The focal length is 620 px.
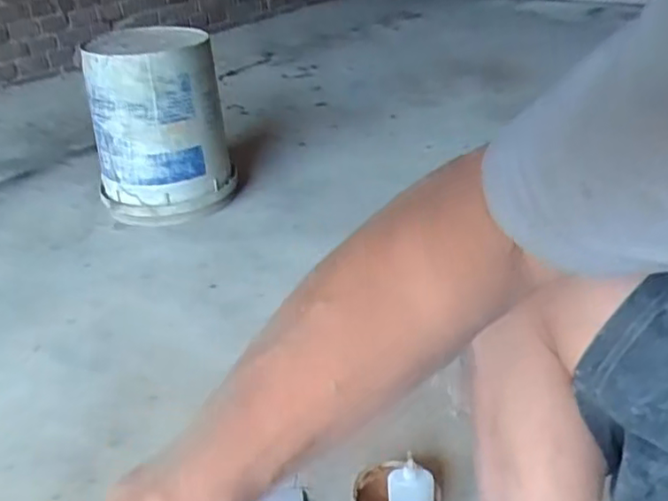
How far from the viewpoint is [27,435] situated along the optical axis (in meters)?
0.855

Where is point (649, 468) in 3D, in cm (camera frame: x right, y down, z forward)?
(20.5, 14.2, 40.7)

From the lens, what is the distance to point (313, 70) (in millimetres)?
2251

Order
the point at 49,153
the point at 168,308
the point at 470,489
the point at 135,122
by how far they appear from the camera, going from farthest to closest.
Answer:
the point at 49,153
the point at 135,122
the point at 168,308
the point at 470,489

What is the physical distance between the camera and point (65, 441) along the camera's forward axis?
848 mm

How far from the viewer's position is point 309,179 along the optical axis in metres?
1.494

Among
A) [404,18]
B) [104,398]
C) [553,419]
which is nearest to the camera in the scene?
[553,419]

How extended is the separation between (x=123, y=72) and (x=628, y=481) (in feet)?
3.642

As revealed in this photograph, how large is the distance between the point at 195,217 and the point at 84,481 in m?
0.658

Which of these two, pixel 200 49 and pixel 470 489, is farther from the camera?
pixel 200 49

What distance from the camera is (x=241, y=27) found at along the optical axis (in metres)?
2.778

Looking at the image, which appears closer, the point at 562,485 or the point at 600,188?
the point at 600,188

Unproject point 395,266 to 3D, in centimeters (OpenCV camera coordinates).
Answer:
(2.7, 0.7, 28.1)

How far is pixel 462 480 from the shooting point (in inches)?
30.13

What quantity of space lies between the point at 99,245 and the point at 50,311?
0.696ft

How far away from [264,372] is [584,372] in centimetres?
25.2

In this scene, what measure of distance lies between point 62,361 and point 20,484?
0.785 ft

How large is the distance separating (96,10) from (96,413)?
1897 mm

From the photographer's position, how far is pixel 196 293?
3.712 feet

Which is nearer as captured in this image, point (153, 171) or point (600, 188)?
point (600, 188)

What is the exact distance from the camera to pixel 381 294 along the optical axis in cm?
27.7

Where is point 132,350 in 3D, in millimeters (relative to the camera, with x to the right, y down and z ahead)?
(-322, 160, 994)

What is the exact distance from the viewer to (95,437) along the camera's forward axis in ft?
2.806
